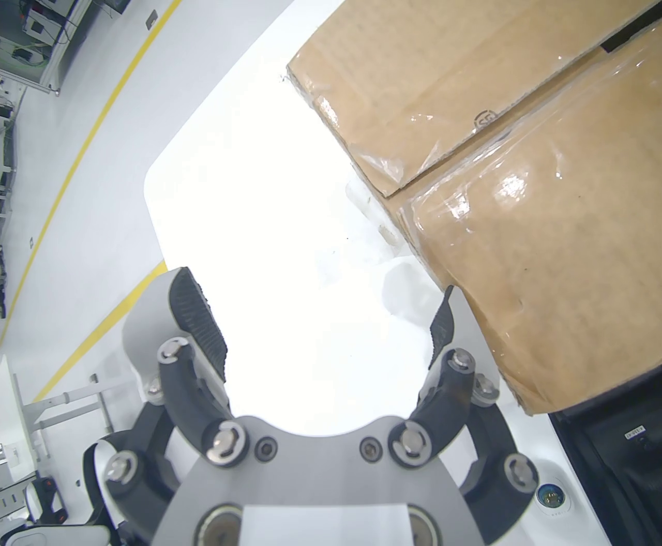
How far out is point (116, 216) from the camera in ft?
5.484

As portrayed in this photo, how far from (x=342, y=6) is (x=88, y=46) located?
3283 mm

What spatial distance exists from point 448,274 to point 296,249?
0.253 metres

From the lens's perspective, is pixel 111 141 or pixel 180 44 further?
pixel 111 141

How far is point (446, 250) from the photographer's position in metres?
0.111

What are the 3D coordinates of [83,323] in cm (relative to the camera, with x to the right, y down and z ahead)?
(-202.1, 40.9, 196.1)

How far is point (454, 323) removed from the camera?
0.097 meters

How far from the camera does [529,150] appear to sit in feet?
0.333

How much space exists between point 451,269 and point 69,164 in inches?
124.05

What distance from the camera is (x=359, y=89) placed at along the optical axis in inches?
5.30

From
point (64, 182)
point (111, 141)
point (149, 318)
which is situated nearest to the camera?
point (149, 318)

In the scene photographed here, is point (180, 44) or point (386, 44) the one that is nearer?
point (386, 44)

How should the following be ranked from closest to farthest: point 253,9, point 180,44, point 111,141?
point 253,9, point 180,44, point 111,141

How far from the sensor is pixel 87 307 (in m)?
1.909

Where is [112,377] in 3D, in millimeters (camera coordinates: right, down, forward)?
(-1592, 770, 1774)

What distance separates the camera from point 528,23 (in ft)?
0.322

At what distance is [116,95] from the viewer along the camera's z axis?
1.649 meters

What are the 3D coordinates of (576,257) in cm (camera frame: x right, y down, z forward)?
(10.5, -0.7, 9.6)

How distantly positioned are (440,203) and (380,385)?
249 millimetres

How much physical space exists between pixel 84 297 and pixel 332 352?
2558 millimetres

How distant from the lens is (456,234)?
11.1 centimetres

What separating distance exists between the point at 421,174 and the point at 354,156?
38 millimetres
